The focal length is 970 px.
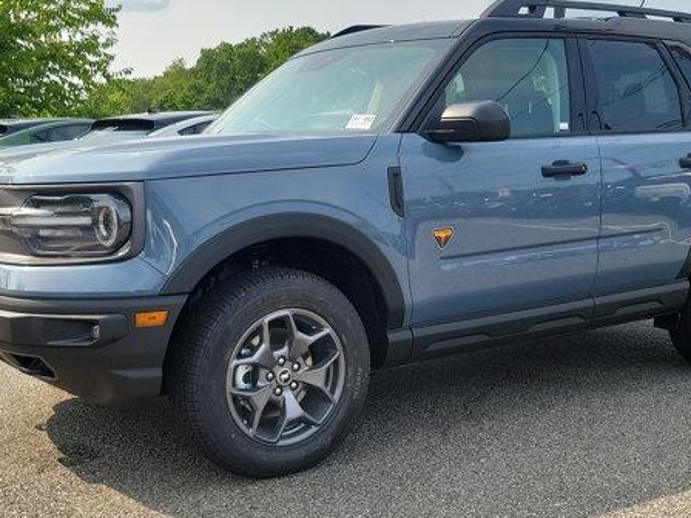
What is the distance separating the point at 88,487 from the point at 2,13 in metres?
23.2

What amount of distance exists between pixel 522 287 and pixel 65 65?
24.0 m

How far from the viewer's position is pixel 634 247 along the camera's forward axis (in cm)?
485

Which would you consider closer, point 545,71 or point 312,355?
point 312,355

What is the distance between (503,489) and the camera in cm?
366

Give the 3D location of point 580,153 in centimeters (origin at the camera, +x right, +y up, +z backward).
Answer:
(112, 50, -459)

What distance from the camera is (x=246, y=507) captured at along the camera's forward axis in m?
3.51

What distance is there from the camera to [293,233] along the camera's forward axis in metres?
3.71

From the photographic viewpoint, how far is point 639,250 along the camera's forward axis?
4869mm

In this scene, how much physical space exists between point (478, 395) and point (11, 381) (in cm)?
249

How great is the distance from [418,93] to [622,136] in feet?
4.12

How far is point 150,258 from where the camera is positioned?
3.45 m

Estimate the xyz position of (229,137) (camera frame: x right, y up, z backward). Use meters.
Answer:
(-0.47, 0.49, -3.89)

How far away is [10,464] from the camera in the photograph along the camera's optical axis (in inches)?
155

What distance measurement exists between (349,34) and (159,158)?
1.91m

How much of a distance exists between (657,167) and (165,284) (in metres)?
2.72

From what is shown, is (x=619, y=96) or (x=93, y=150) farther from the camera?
(x=619, y=96)

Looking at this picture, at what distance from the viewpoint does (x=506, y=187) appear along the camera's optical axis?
4.26 m

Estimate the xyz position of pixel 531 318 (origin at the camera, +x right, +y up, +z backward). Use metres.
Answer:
(0.86, -0.27, -4.48)

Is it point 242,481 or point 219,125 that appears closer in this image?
point 242,481

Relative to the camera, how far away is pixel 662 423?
451 cm
